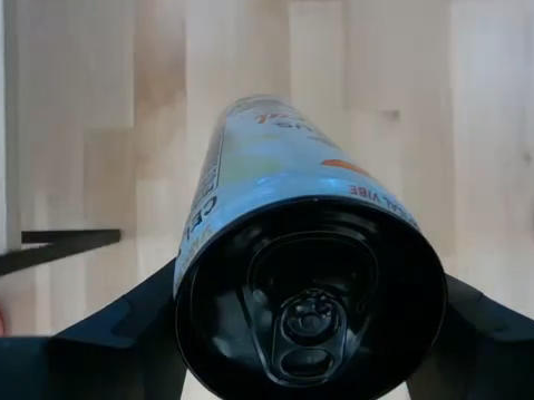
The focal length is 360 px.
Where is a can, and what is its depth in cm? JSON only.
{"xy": [309, 289], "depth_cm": 7.2}
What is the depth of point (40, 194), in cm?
32.5
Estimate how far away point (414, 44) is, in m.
0.318
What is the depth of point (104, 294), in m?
0.323
